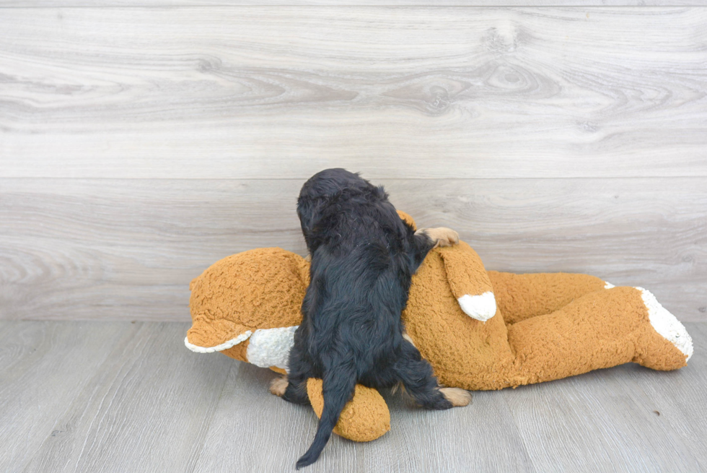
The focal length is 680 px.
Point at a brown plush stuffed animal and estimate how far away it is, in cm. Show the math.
Location: (444, 324)
Opposite edges: (192, 313), (690, 339)
Span in the image = sqrt((690 - 192)**2 + (339 - 313)**2) = 499 px
Real span ~ 56.2 cm
Depth = focal length * real span / span in the image = 680 * 56.2 / 499 = 76.6 cm
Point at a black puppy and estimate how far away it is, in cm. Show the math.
Location: (357, 301)
Opposite edges: (318, 457), (357, 175)
Span in the image = sqrt((357 - 318)**2 + (457 - 175)**2) = 285 px
Real span ~ 29.4 cm
Depth = focal length * real span / span in the image = 680 * 29.4 / 285 = 70.1 cm
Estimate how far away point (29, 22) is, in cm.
86.9
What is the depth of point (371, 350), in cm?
68.8
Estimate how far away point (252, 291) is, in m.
0.763
